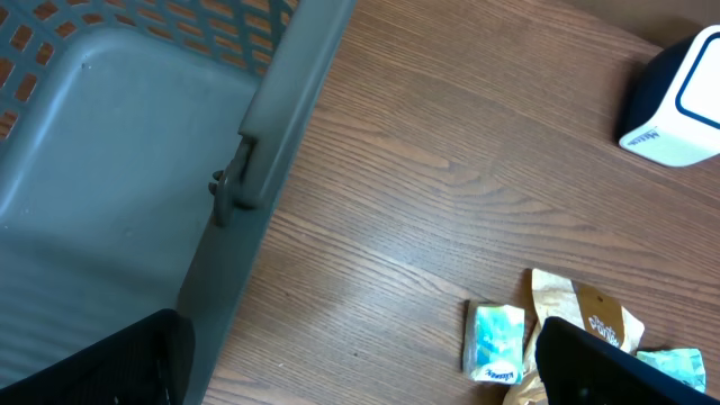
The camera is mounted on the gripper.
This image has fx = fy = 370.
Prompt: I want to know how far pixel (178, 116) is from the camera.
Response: 13.7 in

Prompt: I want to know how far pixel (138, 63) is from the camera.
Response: 13.8 in

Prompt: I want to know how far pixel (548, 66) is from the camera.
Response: 17.2 in

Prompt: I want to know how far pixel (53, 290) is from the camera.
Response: 12.4 in

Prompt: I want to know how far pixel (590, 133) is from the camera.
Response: 17.0 in

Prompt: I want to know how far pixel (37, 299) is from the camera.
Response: 12.3 in

